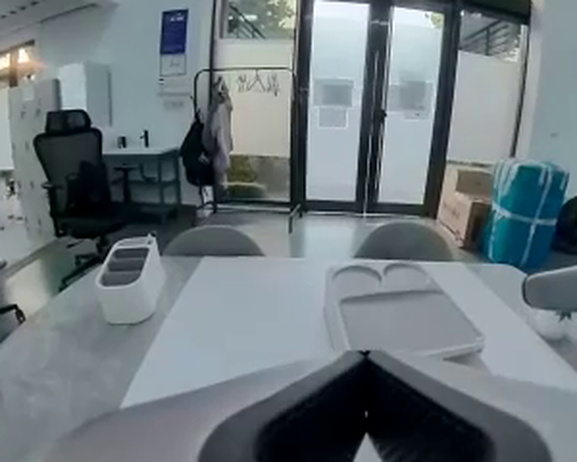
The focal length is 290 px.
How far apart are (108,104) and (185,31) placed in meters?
1.144

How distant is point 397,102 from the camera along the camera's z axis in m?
2.619

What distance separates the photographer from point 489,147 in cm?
258.4

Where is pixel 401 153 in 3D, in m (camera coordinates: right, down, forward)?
(1.162, -0.820, 2.807)

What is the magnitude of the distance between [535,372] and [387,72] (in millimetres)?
2900

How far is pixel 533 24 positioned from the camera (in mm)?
1878

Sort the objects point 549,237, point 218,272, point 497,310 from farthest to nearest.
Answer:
point 549,237 > point 218,272 > point 497,310

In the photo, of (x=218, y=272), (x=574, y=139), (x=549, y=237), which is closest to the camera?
(x=218, y=272)

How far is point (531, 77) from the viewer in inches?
81.84

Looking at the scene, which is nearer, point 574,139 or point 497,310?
point 497,310

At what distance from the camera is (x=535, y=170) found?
5.166ft

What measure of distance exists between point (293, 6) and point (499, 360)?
323.1cm

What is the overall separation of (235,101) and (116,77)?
4.401 feet

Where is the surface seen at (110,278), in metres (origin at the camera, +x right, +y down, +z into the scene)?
(-0.353, 0.095, 0.557)

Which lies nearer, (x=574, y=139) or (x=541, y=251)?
(x=541, y=251)

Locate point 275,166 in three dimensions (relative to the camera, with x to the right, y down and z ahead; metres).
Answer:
(-0.144, -0.678, 3.064)

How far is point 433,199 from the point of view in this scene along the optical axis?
2.903m

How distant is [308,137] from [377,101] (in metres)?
0.812

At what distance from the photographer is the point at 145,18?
8.106 feet

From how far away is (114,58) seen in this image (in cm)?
267.4

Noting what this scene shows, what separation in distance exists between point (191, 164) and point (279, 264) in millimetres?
2307

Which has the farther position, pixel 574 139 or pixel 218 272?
pixel 574 139

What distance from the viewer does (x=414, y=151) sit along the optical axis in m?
2.770
